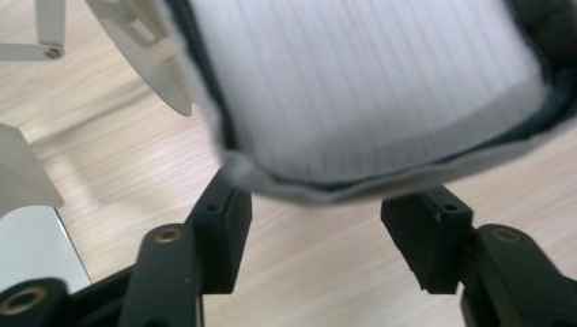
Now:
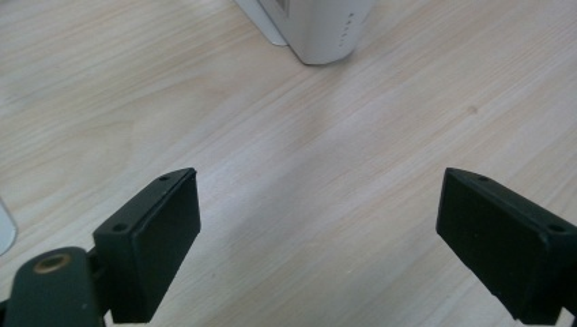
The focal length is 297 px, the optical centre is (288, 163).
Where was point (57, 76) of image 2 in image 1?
[118, 188]
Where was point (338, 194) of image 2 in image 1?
[295, 302]
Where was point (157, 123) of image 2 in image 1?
hidden
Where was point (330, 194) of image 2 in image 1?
[289, 301]
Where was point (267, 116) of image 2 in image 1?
[255, 237]
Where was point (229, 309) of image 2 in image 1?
out of view
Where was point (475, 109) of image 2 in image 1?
hidden
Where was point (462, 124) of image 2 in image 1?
[400, 262]
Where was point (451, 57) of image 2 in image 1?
hidden
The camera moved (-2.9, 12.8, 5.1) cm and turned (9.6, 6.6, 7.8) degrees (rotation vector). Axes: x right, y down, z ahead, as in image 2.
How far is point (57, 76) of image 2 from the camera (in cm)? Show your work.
In image 1: (118, 188)
Lens distortion: small
With the camera's turn undone = (118, 188) rotated by (-9.6, -6.6, -7.8) degrees = (71, 272)
Disparity in y = 272 − 76 = 196 px
Pixels from centre = 272 − 163 = 109 px
Depth = (focal length × move down − pixels from centre × move ahead) / disparity = (297 × 12.8 − 109 × 5.1) / 196 = (3801.6 − 555.9) / 196 = 3245.7 / 196 = 16.6 cm
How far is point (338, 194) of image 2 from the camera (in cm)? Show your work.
In image 1: (295, 302)
Lens distortion: small
With the camera's turn undone = (295, 302) rotated by (-9.6, -6.6, -7.8) degrees = (284, 368)
Disparity in y = 368 − 194 = 174 px
Pixels from centre = 368 − 163 = 205 px
Depth = (focal length × move down − pixels from centre × move ahead) / disparity = (297 × 12.8 − 205 × 5.1) / 174 = (3801.6 − 1045.5) / 174 = 2756.1 / 174 = 15.8 cm
